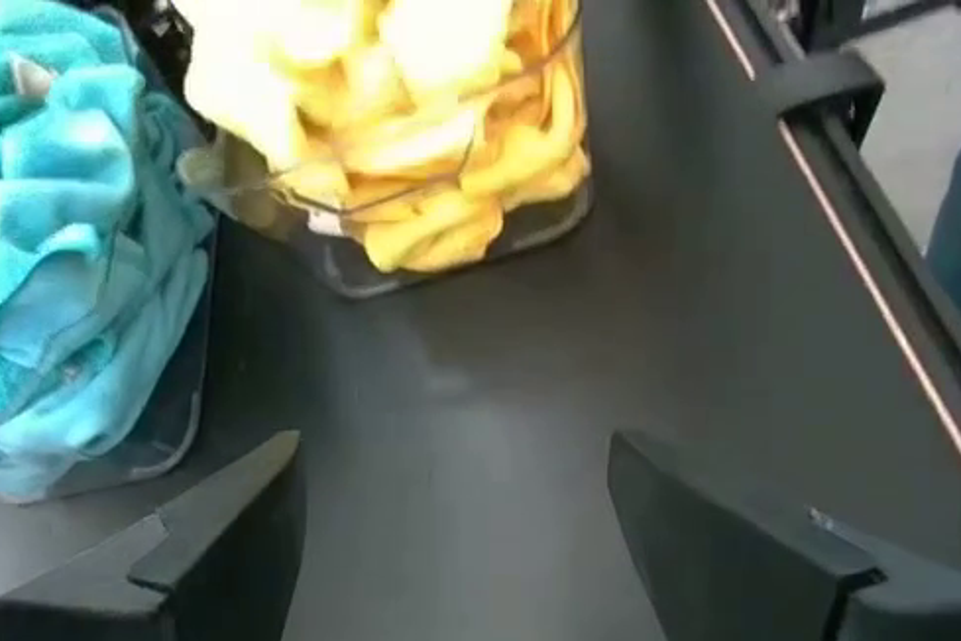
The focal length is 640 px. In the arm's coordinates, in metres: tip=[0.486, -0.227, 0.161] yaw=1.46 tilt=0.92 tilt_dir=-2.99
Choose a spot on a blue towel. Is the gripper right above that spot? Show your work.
Blue towel: pixel (30, 303)
Going straight down, the gripper lands at: (565, 611)
Offset right in the picture ~ -0.189 m
Offset up in the picture ~ 0.113 m
Picture right, in the arm's axes = (cos(yaw), sin(yaw)) = (cos(1.46), sin(1.46)) = (0.111, 0.994)
Picture up, in the arm's axes = (-sin(yaw), cos(yaw)) = (-0.994, 0.111)
Move = offset right * picture right + offset up * picture up = -0.189 * (0.111, 0.994) + 0.113 * (-0.994, 0.111) = (-0.133, -0.175) m
Goal = tip + move = (0.486, -0.227) + (-0.133, -0.175) = (0.353, -0.402) m
Length of the move = sqrt((-0.133)**2 + (-0.175)**2) = 0.220 m
Lined up (within 0.02 m)? 0.220 >= 0.02, so no
